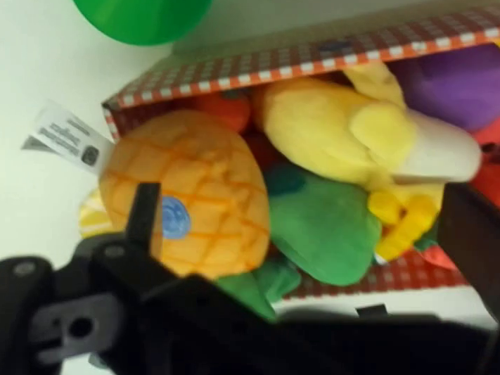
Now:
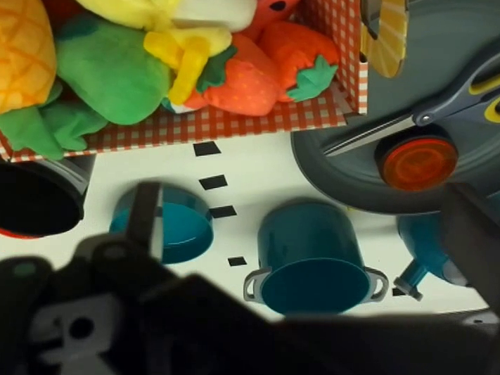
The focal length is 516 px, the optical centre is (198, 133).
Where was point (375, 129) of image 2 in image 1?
out of view
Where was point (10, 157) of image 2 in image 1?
hidden
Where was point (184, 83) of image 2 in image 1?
[402, 240]
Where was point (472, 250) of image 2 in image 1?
on the gripper
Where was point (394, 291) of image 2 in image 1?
out of view
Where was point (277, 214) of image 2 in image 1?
hidden
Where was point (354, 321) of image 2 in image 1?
on the gripper
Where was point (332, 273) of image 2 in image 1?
out of view
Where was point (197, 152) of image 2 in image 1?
hidden
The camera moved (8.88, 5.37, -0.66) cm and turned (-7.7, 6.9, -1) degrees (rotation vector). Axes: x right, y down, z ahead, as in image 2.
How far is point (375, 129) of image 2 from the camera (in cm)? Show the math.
In image 1: out of view, so can't triangulate
Depth ≈ 47.3 cm
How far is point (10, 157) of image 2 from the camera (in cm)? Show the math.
In image 1: hidden, so can't triangulate
Depth ≈ 38.4 cm
